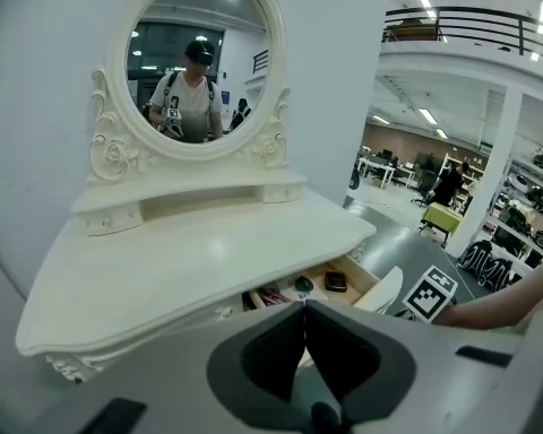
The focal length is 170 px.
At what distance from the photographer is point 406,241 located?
1.941 meters

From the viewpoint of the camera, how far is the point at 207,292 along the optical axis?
0.289 metres

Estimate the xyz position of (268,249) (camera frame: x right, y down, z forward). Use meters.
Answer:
(-0.008, 0.076, 0.404)

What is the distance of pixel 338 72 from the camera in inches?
24.36

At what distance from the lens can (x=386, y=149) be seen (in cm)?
446.1

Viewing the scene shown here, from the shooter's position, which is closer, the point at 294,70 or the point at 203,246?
the point at 203,246

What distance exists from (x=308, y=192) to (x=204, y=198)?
440mm

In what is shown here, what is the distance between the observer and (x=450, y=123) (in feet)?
8.439

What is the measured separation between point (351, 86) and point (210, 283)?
3.352ft

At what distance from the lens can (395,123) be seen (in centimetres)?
407.9

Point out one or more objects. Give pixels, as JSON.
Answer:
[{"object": "oval mirror", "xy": [198, 62]}]

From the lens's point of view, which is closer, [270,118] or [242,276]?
[242,276]

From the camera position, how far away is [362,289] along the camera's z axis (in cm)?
44.5

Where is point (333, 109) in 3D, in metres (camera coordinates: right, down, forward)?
(0.283, -0.530, 0.711)

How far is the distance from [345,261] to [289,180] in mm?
345

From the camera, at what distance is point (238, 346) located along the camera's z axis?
61 millimetres

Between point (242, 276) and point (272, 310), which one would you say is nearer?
point (272, 310)

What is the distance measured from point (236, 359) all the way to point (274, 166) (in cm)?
68.5
